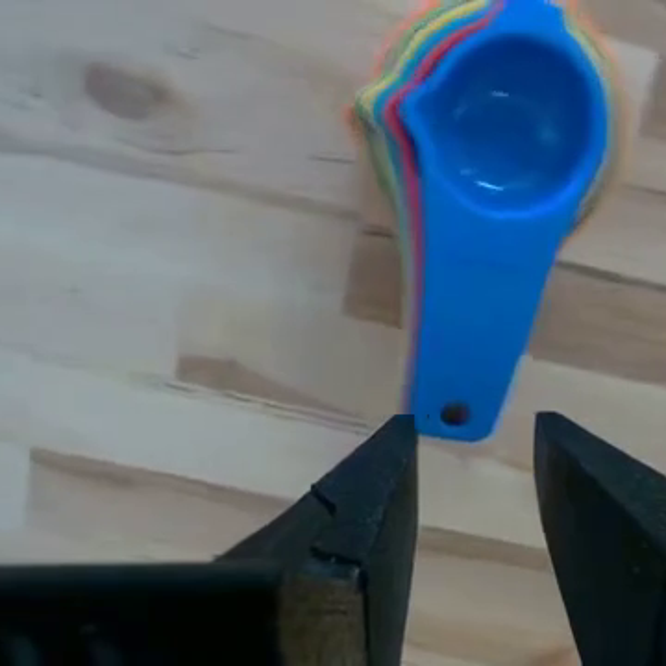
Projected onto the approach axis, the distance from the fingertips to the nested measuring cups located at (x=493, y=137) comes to 9.1 cm.
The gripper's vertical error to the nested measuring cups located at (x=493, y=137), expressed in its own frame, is 4.8 cm up.
